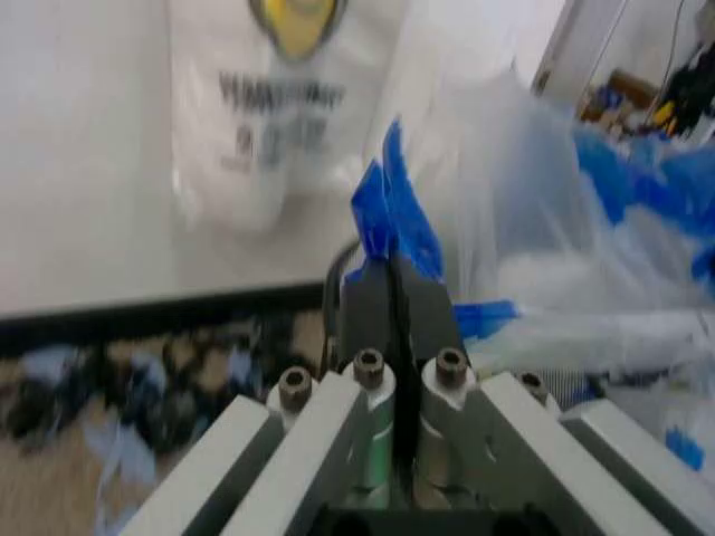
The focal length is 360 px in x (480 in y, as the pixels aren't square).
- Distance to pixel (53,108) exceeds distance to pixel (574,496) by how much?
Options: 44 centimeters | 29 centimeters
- 29 centimeters
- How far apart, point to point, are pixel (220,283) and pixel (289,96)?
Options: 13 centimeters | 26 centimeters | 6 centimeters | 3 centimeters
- 26 centimeters
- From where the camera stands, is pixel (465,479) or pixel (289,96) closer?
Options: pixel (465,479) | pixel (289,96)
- pixel (465,479)
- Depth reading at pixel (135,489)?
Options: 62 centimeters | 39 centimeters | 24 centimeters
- 39 centimeters
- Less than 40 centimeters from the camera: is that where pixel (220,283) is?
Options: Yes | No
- No
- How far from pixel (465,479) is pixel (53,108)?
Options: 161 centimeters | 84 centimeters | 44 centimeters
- 44 centimeters
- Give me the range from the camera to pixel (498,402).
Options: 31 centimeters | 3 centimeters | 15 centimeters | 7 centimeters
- 7 centimeters
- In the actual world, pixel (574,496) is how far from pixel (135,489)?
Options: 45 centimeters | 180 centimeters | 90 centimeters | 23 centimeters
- 45 centimeters
